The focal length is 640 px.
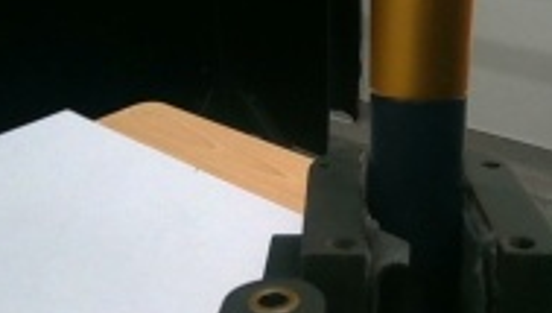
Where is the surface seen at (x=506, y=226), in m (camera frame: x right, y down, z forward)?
(0.029, 0.009, 0.078)

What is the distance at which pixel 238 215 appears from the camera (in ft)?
1.57

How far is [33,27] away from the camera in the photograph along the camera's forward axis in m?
1.24

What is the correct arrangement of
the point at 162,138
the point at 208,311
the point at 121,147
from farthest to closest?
1. the point at 162,138
2. the point at 121,147
3. the point at 208,311

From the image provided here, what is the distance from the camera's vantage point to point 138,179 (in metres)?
0.53

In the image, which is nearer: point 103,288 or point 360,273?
point 360,273

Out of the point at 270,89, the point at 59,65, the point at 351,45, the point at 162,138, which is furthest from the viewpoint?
the point at 351,45

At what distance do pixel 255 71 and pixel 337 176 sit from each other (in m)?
1.54

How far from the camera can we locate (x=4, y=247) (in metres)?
0.46

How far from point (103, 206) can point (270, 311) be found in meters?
0.45

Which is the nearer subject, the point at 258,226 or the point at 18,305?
the point at 18,305

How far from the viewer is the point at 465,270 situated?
0.09 meters

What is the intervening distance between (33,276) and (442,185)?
39.7 cm

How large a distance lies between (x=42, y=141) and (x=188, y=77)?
101.0 centimetres

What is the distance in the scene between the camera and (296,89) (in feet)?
5.13

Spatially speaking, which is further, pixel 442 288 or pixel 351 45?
pixel 351 45

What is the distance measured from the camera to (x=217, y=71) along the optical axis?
5.482 feet

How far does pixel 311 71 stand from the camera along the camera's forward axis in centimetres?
151.1

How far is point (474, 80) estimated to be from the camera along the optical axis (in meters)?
1.80

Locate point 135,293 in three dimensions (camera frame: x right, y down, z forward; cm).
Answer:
(-8.6, 8.6, 40.8)

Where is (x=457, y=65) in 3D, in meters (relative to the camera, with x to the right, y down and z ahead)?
(0.024, -0.012, 0.083)

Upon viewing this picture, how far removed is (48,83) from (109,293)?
0.97 metres

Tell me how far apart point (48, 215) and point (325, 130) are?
1118 mm
